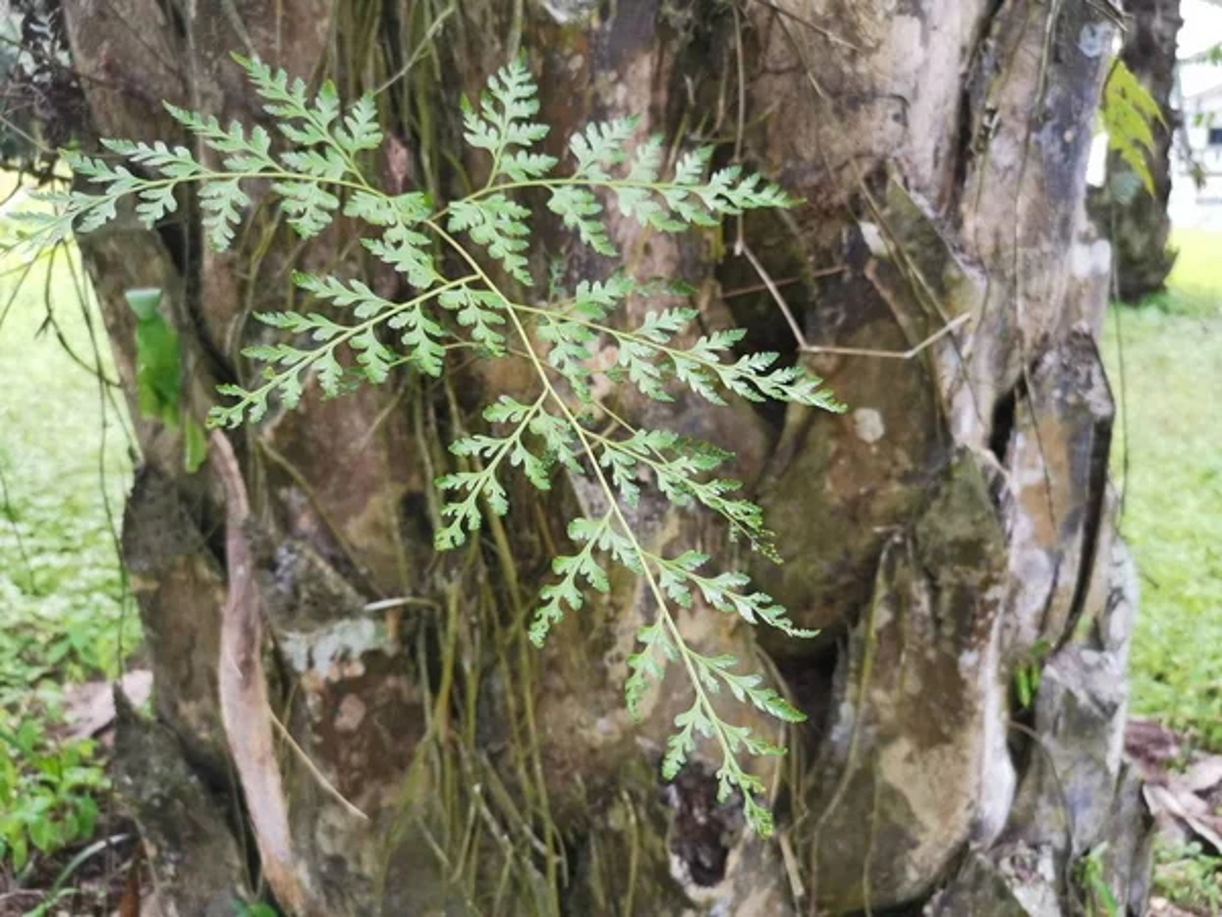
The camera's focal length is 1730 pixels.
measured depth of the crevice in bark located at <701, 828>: 1082 mm
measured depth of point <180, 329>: 1098 mm
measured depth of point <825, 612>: 1153 mm
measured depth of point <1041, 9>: 1111 mm
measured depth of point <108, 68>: 1099 mm
